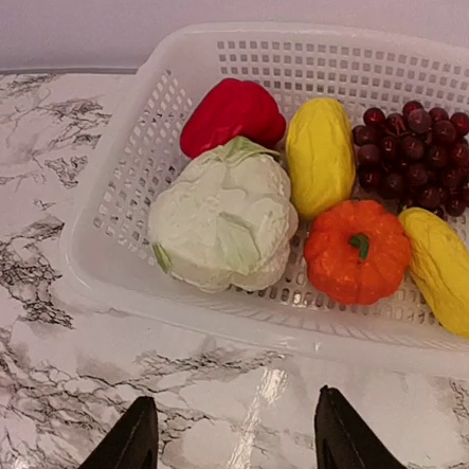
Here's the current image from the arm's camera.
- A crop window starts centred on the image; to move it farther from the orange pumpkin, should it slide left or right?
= left
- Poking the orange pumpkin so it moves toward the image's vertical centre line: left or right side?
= right
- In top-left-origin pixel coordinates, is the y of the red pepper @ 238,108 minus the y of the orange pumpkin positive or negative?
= negative
